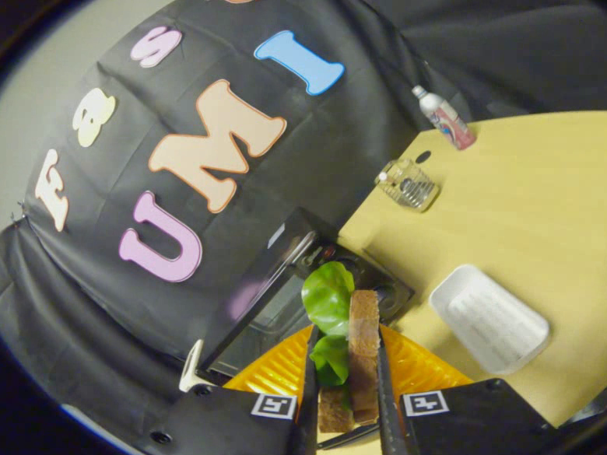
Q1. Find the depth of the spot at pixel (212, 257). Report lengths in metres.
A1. 0.812

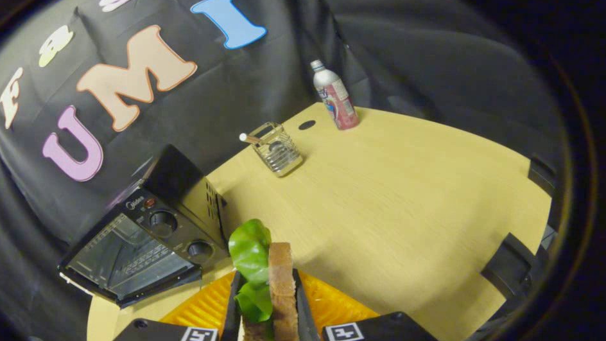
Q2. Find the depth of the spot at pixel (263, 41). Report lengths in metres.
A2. 0.605

